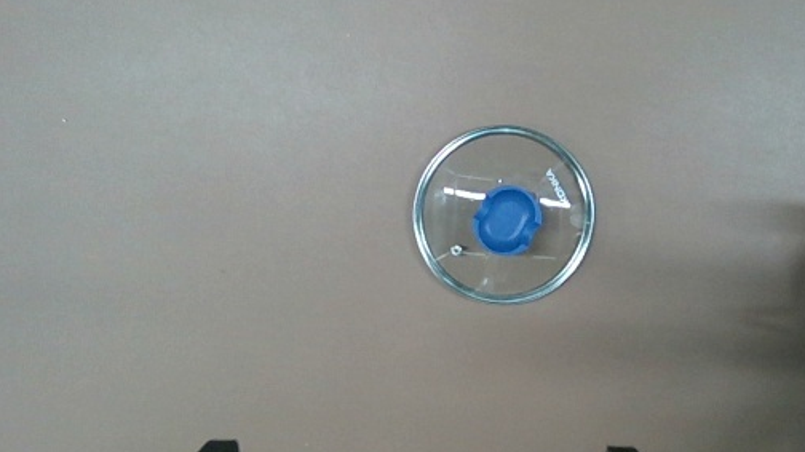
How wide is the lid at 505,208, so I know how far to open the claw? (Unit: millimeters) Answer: Around 173 millimeters
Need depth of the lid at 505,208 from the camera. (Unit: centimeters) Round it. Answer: Around 54 centimeters
